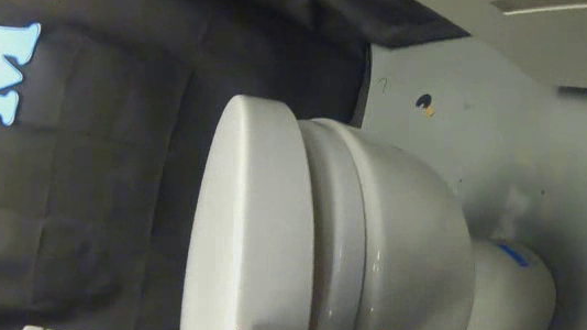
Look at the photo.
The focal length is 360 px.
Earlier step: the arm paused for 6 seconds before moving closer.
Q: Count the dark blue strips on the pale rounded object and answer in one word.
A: One
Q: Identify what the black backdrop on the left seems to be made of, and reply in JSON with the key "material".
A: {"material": "fabric"}
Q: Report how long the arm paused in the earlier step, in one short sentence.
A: The arm paused for 6 seconds.
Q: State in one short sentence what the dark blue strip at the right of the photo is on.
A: The dark blue strip is on the narrow end of the glossy pale object.
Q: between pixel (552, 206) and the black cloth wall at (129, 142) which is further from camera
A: the black cloth wall at (129, 142)
